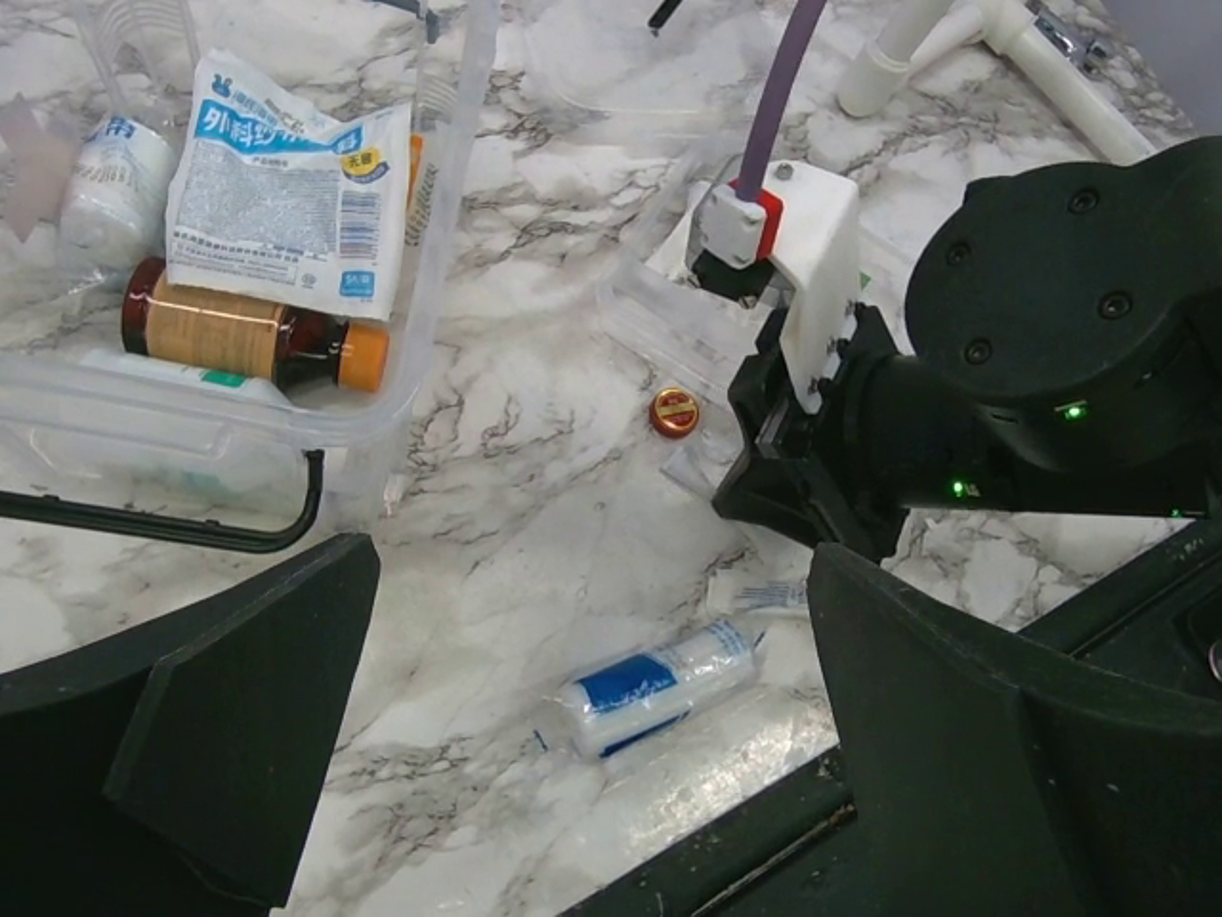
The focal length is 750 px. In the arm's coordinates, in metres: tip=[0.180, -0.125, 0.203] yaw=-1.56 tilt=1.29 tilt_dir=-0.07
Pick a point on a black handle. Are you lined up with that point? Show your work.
Black handle: pixel (48, 511)
Spot straight below the gripper: (475, 683)
Offset right in the image ≈ -0.145 m
Offset up in the image ≈ 0.038 m
Image right, in the arm's axes = (cos(yaw), sin(yaw)) = (cos(-1.56), sin(-1.56)) = (0.011, -1.000)
Image up, in the arm's axes = (-sin(yaw), cos(yaw)) = (1.000, 0.011)
Move = offset right · image right + offset up · image up = -0.145 · (0.011, -1.000) + 0.038 · (1.000, 0.011) = (0.036, 0.145) m
Goal = tip + move = (0.180, -0.125) + (0.036, 0.145) = (0.216, 0.020) m
Length of the move = √(0.036² + 0.145²) = 0.149 m
Lined up (within 0.02 m)? 0.149 ≥ 0.02, so no
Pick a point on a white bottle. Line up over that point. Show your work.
White bottle: pixel (638, 696)
Spot straight below the gripper: (475, 683)
Offset right in the image ≈ 0.063 m
Offset up in the image ≈ -0.006 m
Image right, in the arm's axes = (cos(yaw), sin(yaw)) = (cos(-1.56), sin(-1.56)) = (0.011, -1.000)
Image up, in the arm's axes = (-sin(yaw), cos(yaw)) = (1.000, 0.011)
Move = offset right · image right + offset up · image up = 0.063 · (0.011, -1.000) + (-0.006) · (1.000, 0.011) = (-0.005, -0.063) m
Goal = tip + move = (0.180, -0.125) + (-0.005, -0.063) = (0.175, -0.188) m
Length of the move = √((-0.005)² + (-0.063)²) = 0.063 m
Already lined up (within 0.02 m)? 0.063 ≥ 0.02, so no
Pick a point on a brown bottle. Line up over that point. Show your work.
Brown bottle: pixel (193, 325)
Spot straight below the gripper: (475, 683)
Offset right in the image ≈ -0.127 m
Offset up in the image ≈ 0.127 m
Image right, in the arm's axes = (cos(yaw), sin(yaw)) = (cos(-1.56), sin(-1.56)) = (0.011, -1.000)
Image up, in the arm's axes = (-sin(yaw), cos(yaw)) = (1.000, 0.011)
Move = offset right · image right + offset up · image up = -0.127 · (0.011, -1.000) + 0.127 · (1.000, 0.011) = (0.126, 0.128) m
Goal = tip + move = (0.180, -0.125) + (0.126, 0.128) = (0.306, 0.003) m
Length of the move = √(0.126² + 0.128²) = 0.180 m
Already lined up (within 0.02 m)? 0.180 ≥ 0.02, so no
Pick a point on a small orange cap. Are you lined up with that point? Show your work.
Small orange cap: pixel (367, 344)
Spot straight below the gripper: (475, 683)
Offset right in the image ≈ -0.061 m
Offset up in the image ≈ 0.133 m
Image right, in the arm's axes = (cos(yaw), sin(yaw)) = (cos(-1.56), sin(-1.56)) = (0.011, -1.000)
Image up, in the arm's axes = (-sin(yaw), cos(yaw)) = (1.000, 0.011)
Move = offset right · image right + offset up · image up = -0.061 · (0.011, -1.000) + 0.133 · (1.000, 0.011) = (0.132, 0.062) m
Goal = tip + move = (0.180, -0.125) + (0.132, 0.062) = (0.312, -0.063) m
Length of the move = √(0.132² + 0.062²) = 0.146 m
Lined up (within 0.02 m)? 0.146 ≥ 0.02, so no
